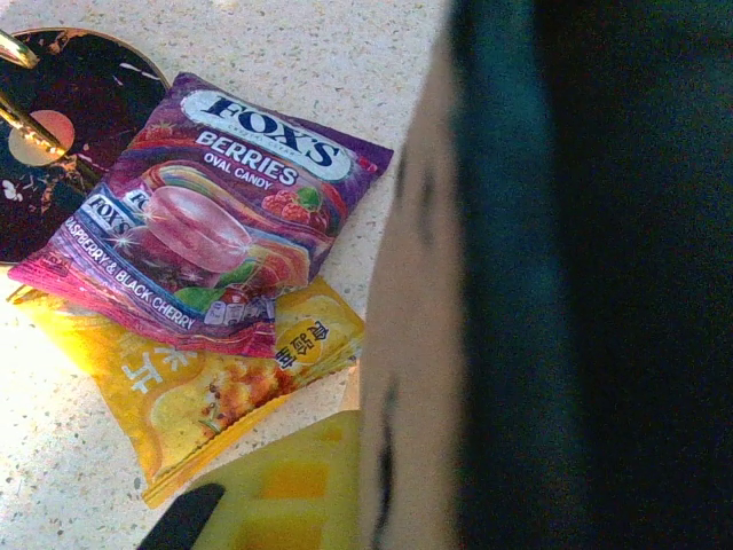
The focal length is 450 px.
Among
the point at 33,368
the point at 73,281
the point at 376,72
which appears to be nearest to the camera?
the point at 73,281

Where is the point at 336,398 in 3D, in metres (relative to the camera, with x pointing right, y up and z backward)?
(-0.016, -0.067, -0.243)

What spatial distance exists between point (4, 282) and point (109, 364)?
103mm

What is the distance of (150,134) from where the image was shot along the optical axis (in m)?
0.224

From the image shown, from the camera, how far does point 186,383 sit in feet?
0.701

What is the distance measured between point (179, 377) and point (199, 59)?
0.692ft

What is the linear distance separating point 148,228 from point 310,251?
7.4 centimetres

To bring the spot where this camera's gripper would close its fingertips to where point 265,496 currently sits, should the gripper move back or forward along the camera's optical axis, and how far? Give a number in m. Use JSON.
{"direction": "back", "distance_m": 0.029}

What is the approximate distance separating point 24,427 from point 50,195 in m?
0.125

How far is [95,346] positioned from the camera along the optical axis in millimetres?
209

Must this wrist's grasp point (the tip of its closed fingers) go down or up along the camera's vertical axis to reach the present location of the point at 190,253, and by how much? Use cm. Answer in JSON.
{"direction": "up", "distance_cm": 4.4}

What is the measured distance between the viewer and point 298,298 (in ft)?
0.779

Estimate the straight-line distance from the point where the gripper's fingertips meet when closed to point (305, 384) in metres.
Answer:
0.133

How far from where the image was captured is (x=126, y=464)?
9.03 inches

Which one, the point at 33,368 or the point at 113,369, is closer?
the point at 113,369

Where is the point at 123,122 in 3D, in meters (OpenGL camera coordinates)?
(-0.142, 0.089, -0.257)

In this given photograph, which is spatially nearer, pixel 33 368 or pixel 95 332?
pixel 95 332

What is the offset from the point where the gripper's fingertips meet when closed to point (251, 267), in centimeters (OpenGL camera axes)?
(-5.4, 3.7, -11.1)

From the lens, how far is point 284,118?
10.31 inches

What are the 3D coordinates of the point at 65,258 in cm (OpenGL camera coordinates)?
(-13.0, 0.7, -19.1)

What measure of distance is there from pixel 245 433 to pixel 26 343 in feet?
0.432

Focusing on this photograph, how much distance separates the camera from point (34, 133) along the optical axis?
248mm

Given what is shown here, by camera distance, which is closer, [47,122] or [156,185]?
[156,185]

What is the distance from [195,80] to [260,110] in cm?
4.2

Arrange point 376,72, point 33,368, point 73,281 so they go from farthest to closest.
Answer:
point 376,72 > point 33,368 > point 73,281

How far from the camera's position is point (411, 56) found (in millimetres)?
302

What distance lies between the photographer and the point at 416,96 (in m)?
0.294
